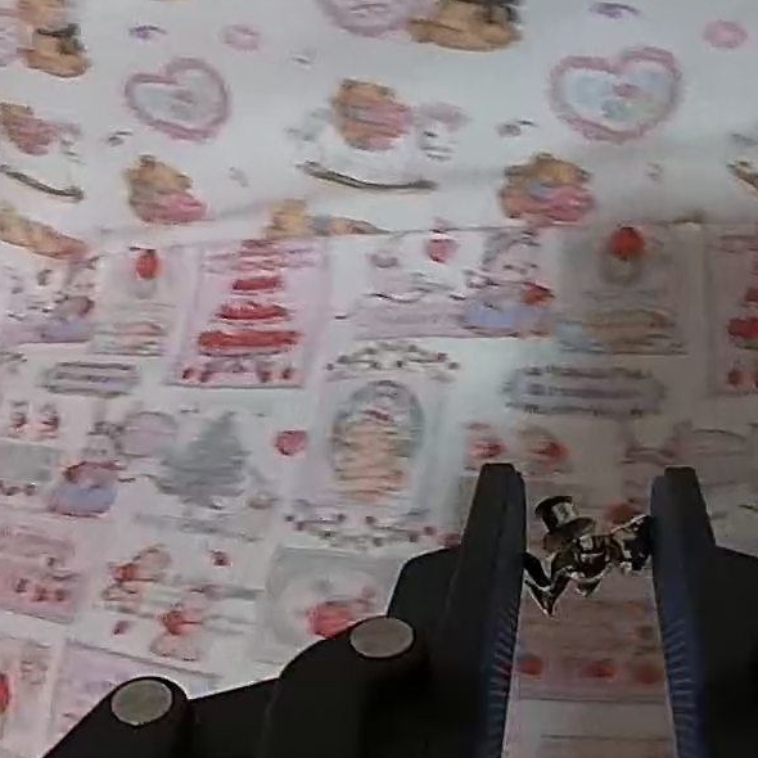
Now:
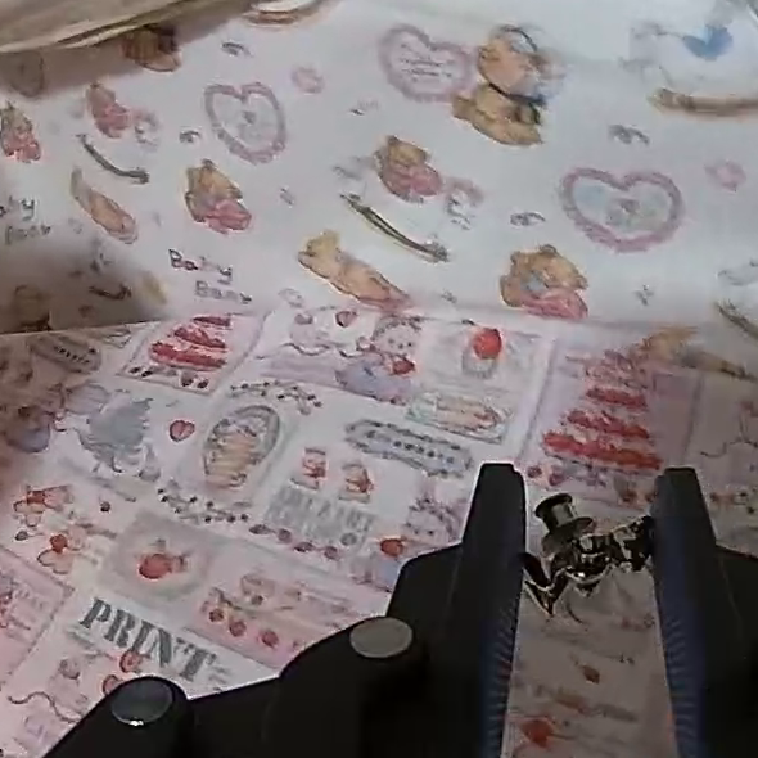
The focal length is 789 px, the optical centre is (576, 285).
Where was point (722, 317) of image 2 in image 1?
[314, 177]
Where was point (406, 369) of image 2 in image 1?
[89, 308]
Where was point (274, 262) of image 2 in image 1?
out of view
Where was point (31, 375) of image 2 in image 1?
out of view
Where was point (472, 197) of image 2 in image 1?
[73, 134]
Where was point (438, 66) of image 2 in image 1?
[0, 29]
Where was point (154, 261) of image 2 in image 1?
out of view
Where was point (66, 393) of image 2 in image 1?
out of view
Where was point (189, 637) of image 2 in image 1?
out of view
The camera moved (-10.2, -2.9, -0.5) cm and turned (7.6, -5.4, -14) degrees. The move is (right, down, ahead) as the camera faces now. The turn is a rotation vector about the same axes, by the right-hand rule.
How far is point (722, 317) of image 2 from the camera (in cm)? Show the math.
Same point in image 1: (314, 177)
Lens distortion: too large to triangulate
Depth by eye ≈ 25.5 cm
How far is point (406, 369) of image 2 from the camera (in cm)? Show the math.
Same point in image 1: (89, 308)
Lens distortion: too large to triangulate
Depth by eye ≈ 28.5 cm
